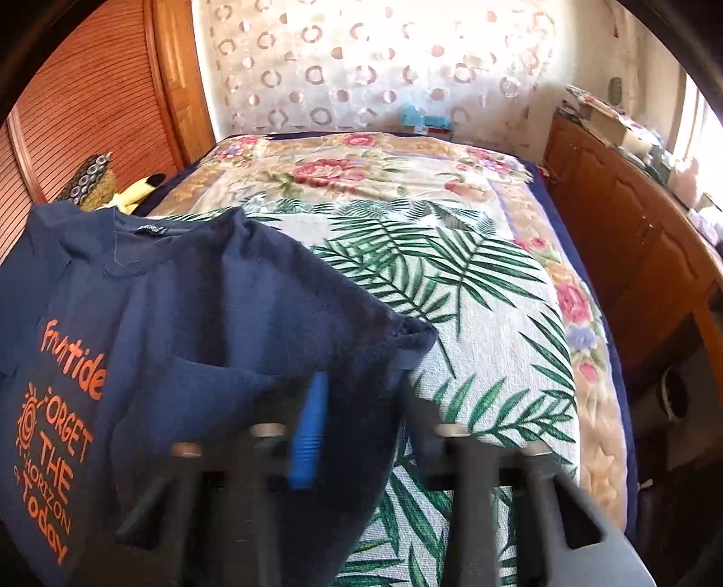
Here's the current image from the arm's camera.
Query: the depth at the leaf-print cover located at (475, 316)? I need it in mm.
Result: Around 153 millimeters
Query: Give the depth of the spot at (242, 371) relative to the camera. I need it in mm.
Result: Around 122 millimeters
Query: How much is the distance from the spot at (242, 371) to the leaf-print cover located at (475, 316)? I need it in mm.
Result: Around 129 millimeters
Query: Depth to the spot at (382, 117), please. I need it in mm.
Result: Around 1502 millimeters
Query: Looking at this photo, what's the depth of the spot at (557, 160)? I need it in mm.
Result: Around 1233 millimeters
Query: Say the depth of the spot at (317, 350). I need it in mm.
Result: Around 134 millimeters
Query: Which one's nearer, the spot at (548, 381) or the spot at (537, 203)?
Result: The spot at (548, 381)
